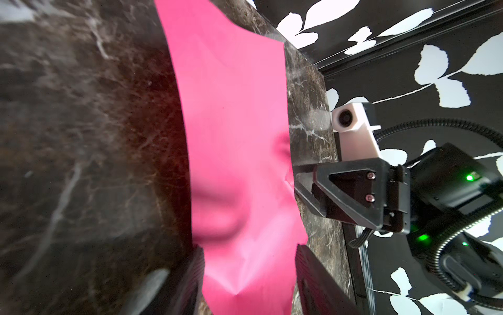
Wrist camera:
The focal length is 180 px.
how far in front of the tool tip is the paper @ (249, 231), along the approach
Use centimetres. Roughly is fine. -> 3 centimetres
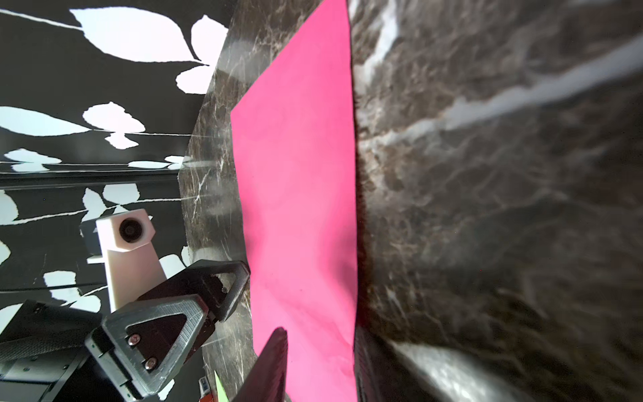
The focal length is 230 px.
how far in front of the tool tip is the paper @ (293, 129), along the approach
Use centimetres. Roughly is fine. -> 6 centimetres
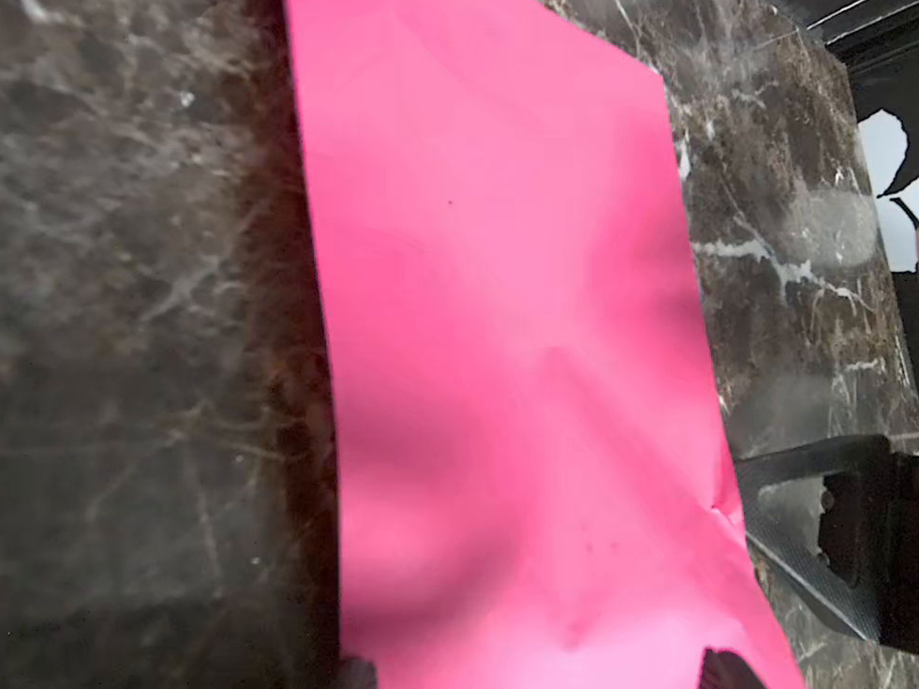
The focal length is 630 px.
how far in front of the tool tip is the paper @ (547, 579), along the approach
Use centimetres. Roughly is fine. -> 3 centimetres
